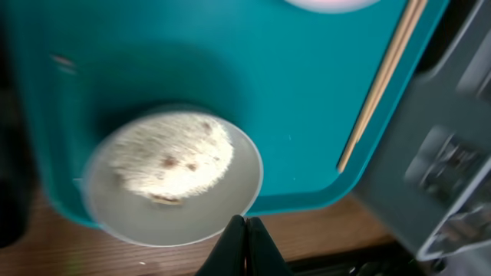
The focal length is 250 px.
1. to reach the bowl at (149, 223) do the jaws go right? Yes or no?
no
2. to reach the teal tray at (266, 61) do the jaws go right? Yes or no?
yes
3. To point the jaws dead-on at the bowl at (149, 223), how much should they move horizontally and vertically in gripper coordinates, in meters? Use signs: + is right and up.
-0.079, -0.080
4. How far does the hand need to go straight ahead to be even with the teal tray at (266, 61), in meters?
0.134
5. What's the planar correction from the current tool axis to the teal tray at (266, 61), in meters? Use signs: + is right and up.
0.017, 0.040
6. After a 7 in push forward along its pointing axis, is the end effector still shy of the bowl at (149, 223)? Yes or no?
no
